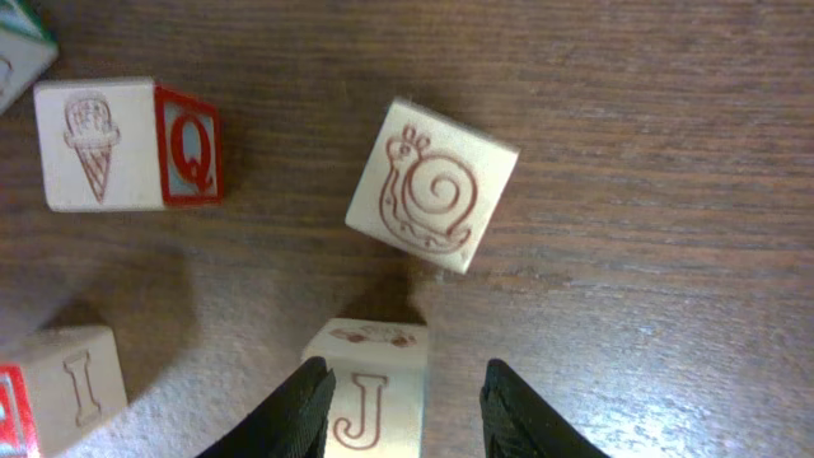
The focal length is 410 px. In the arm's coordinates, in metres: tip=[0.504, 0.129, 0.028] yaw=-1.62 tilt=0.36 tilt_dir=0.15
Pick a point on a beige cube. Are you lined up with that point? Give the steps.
Beige cube: pixel (436, 172)
Going straight down, the gripper lands at: (404, 370)
Offset right in the image ≈ 0.007 m
Offset up in the image ≈ 0.047 m
Image right, in the arm's axes = (cos(yaw), sin(yaw)) = (cos(-1.62), sin(-1.62)) = (-0.049, -0.999)
Image up, in the arm's axes = (-sin(yaw), cos(yaw)) = (0.999, -0.049)
Move = offset right × image right + offset up × image up = 0.007 × (-0.049, -0.999) + 0.047 × (0.999, -0.049) = (0.047, -0.009) m
Goal = tip + move = (0.504, 0.129) + (0.047, -0.009) = (0.551, 0.120) m
Distance to move = √(0.047² + (-0.009)²) = 0.048 m
Lined up (within 0.02 m)? 0.048 ≥ 0.02, so no
